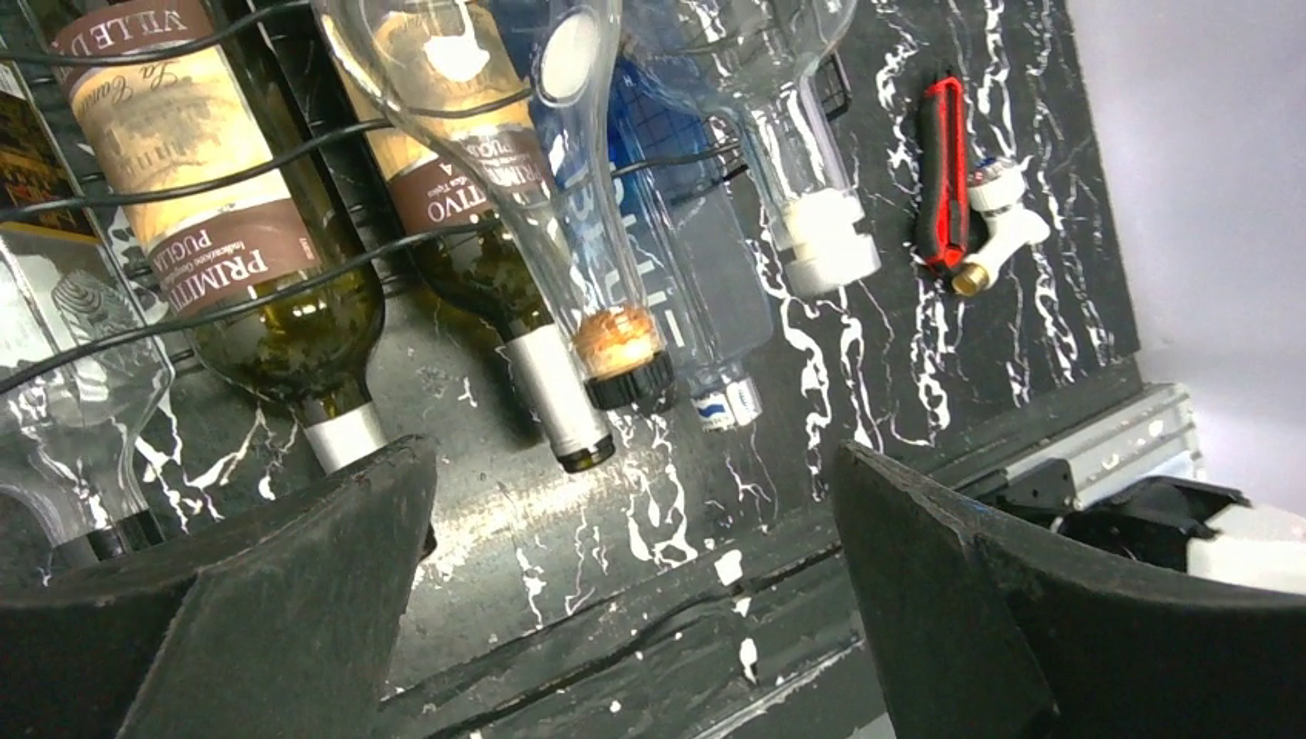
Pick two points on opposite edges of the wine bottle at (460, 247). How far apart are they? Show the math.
Actual size ≈ 16.9 cm
Endpoints: (386, 130), (598, 464)
Size in the image = √((598 - 386)² + (464 - 130)²) = 396 px
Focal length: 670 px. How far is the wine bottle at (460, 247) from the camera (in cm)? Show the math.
Depth = focal length · actual size / size in the image = 670 · 16.9 / 396 = 28.6 cm
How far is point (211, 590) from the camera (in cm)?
7.3
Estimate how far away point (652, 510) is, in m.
0.387
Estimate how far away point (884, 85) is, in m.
0.483
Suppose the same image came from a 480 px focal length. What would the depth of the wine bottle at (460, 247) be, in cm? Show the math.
Depth = focal length · actual size / size in the image = 480 · 16.9 / 396 = 20.5 cm
